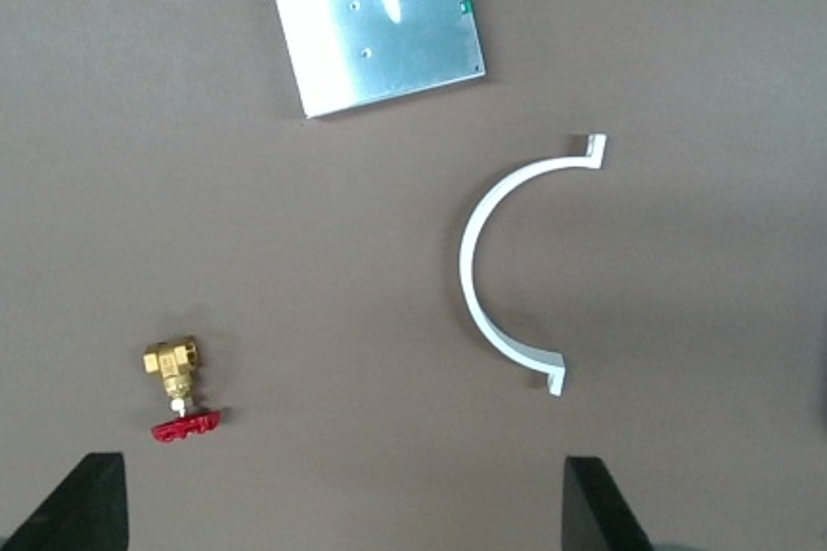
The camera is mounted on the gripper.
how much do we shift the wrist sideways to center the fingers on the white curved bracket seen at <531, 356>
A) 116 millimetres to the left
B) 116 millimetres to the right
B) 116 millimetres to the right
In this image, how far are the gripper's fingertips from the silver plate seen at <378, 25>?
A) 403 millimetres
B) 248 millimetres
A) 403 millimetres
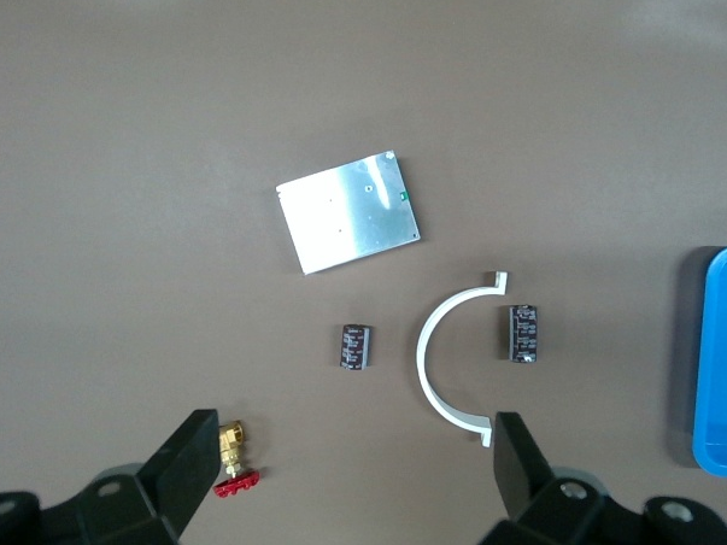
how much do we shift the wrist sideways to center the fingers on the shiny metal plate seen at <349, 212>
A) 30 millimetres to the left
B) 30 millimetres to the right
A) 30 millimetres to the left
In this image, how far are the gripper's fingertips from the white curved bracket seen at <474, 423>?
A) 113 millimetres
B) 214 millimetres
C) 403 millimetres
C) 403 millimetres
